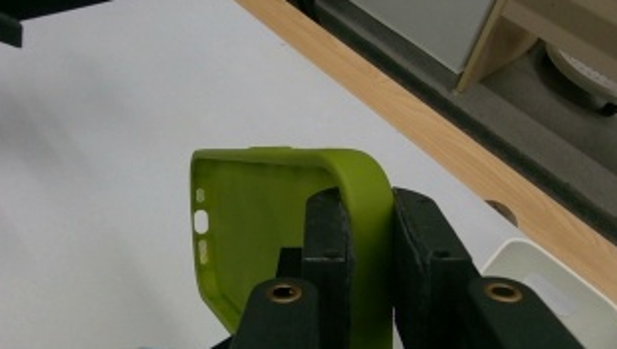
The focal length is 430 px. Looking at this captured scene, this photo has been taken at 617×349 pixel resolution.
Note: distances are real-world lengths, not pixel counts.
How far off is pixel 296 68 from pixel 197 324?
0.355m

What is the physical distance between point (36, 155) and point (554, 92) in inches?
74.17

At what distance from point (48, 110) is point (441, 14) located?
140.3 centimetres

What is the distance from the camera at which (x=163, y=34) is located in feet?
1.895

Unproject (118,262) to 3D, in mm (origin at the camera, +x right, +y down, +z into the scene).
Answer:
(-156, 73, 357)

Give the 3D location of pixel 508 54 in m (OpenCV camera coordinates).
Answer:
(0.829, -0.495, 1.766)

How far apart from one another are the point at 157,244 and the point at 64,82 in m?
0.245

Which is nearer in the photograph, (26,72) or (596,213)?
(26,72)

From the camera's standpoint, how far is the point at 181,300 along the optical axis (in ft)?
1.121

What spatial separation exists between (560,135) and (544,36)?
414mm

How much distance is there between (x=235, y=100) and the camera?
51.1cm

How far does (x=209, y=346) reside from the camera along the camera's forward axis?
320 mm

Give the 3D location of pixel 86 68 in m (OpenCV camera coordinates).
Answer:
(-0.255, -0.122, 0.513)

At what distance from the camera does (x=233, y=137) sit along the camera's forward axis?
0.470m

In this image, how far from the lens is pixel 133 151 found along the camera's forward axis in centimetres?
43.9

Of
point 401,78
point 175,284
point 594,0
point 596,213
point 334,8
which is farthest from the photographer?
point 334,8

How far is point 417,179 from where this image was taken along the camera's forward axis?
466mm

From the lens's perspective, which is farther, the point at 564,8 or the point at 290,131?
the point at 564,8

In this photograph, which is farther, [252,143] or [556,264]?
[252,143]

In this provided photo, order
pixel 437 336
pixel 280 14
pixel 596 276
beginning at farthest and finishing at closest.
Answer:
1. pixel 280 14
2. pixel 596 276
3. pixel 437 336

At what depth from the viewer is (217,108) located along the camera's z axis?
1.636 feet

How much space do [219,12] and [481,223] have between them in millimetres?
457

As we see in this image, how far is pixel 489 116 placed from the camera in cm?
159.9
